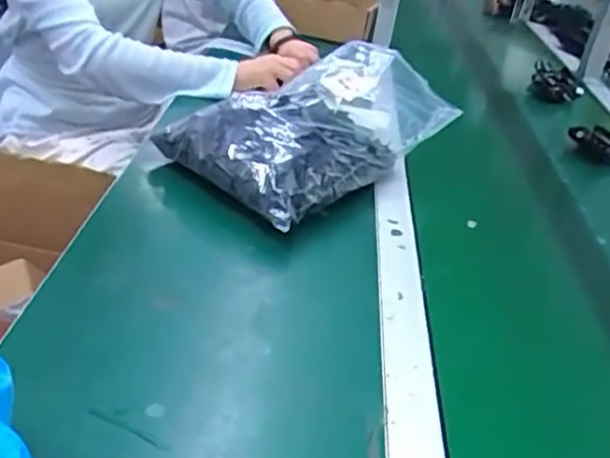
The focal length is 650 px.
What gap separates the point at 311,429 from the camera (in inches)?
18.57

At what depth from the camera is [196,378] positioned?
0.497 meters

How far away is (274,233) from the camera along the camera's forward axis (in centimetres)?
65.9

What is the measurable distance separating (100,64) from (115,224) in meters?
0.405

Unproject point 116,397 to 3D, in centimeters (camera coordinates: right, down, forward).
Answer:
(-13.6, 12.1, 46.6)

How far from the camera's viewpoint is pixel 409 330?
580 mm

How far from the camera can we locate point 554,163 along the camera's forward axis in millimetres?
1028

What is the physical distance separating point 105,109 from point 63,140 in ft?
0.300

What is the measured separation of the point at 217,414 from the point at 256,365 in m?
0.064

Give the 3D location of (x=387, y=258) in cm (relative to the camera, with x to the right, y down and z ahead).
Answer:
(8.5, 3.1, 67.5)

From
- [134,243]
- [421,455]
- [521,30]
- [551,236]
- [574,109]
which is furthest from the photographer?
[521,30]

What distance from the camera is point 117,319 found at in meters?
0.553

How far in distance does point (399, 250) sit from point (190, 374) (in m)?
0.278

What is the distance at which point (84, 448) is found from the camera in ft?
1.407

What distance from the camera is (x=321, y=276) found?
633 millimetres

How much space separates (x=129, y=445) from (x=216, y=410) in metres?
0.065

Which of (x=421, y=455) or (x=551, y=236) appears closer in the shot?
(x=421, y=455)

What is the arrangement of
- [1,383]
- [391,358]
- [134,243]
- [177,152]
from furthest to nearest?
[177,152] → [134,243] → [391,358] → [1,383]

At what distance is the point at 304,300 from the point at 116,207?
259 millimetres

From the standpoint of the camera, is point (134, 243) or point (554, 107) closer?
point (134, 243)

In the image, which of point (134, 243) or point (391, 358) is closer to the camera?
point (391, 358)

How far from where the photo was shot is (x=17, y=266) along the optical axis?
3.482 feet

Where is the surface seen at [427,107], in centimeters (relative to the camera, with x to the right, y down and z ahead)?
(16.5, -16.4, 87.4)
